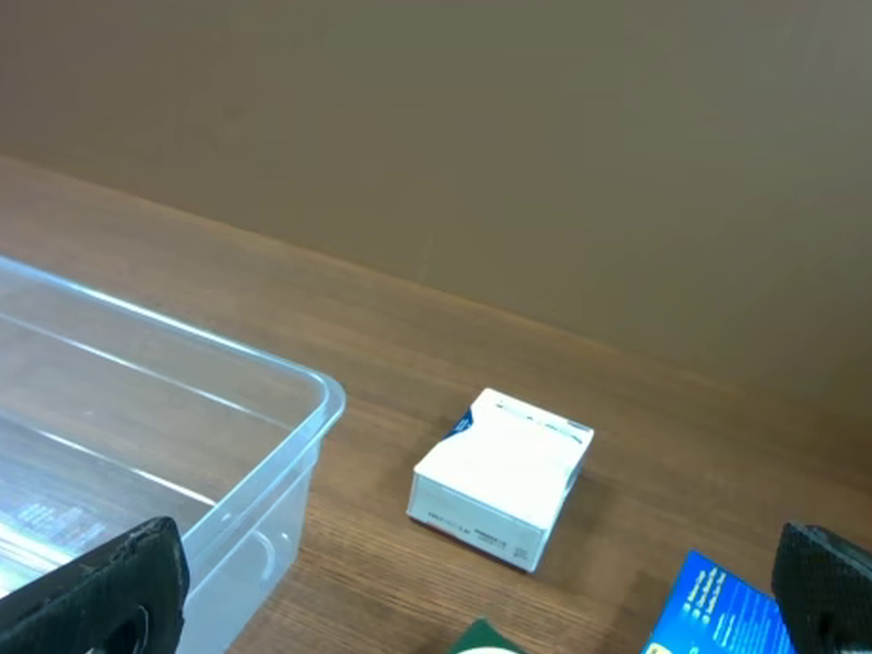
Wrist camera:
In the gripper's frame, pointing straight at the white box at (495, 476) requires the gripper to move down.
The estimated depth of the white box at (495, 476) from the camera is 345 millimetres.
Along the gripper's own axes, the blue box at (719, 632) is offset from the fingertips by 104 millimetres right, 179 millimetres down and 130 millimetres forward.
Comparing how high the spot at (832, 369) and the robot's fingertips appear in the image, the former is higher.
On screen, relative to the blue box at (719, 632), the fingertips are higher.
